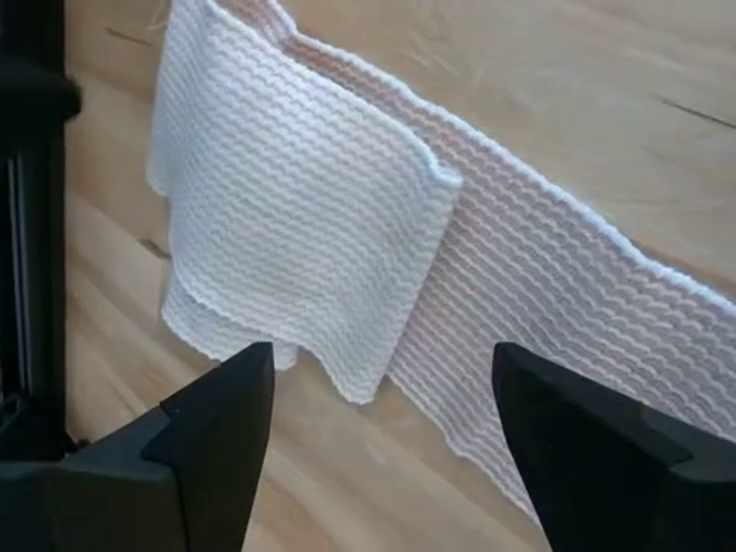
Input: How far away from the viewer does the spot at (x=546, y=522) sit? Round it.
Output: 0.09 metres
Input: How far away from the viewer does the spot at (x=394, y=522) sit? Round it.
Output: 0.17 metres
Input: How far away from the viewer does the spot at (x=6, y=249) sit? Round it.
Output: 0.29 metres
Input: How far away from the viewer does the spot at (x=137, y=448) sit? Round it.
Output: 0.06 metres
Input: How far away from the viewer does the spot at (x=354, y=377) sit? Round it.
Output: 0.16 metres
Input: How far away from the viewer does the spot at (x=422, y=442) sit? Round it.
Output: 0.16 metres
